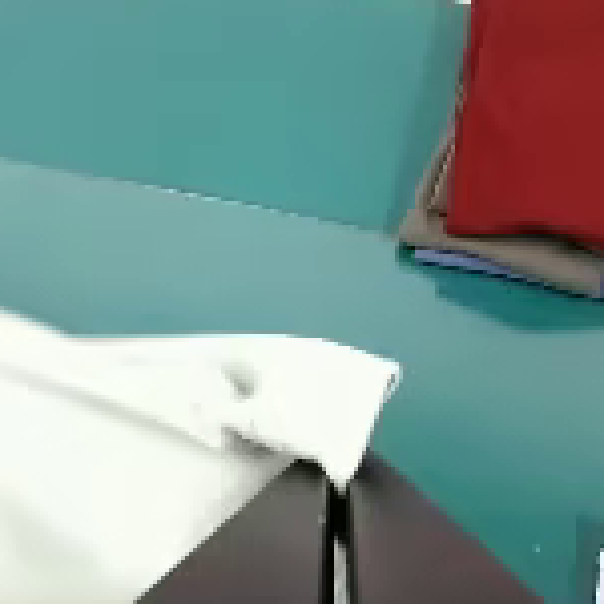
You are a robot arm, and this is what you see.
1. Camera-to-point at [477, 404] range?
About 67 centimetres
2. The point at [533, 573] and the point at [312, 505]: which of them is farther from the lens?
The point at [533, 573]
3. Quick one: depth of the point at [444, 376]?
About 68 centimetres
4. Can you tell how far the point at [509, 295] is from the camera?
About 72 centimetres
